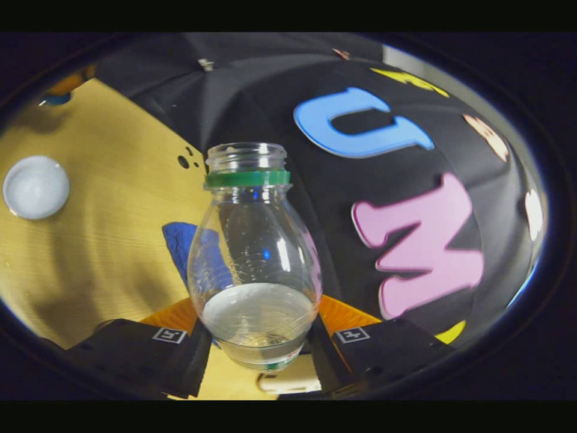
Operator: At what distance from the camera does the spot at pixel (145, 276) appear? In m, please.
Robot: 0.162
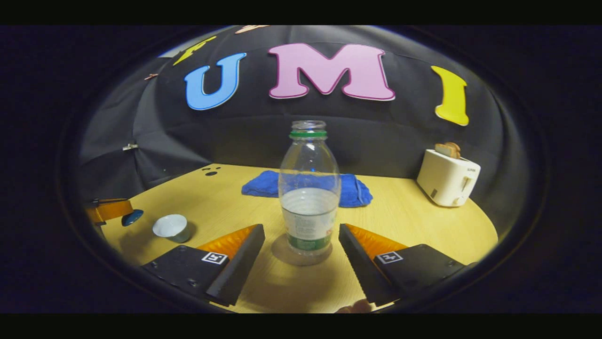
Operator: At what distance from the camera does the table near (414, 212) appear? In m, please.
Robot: 0.256
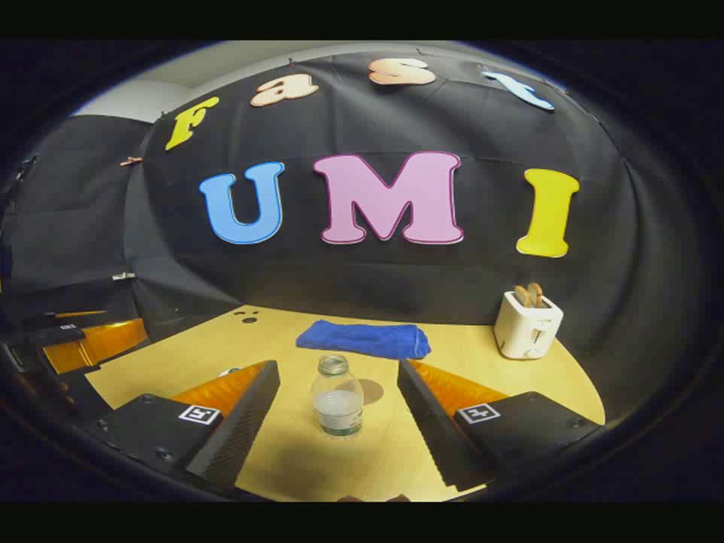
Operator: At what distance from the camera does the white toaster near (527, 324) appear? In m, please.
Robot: 0.427
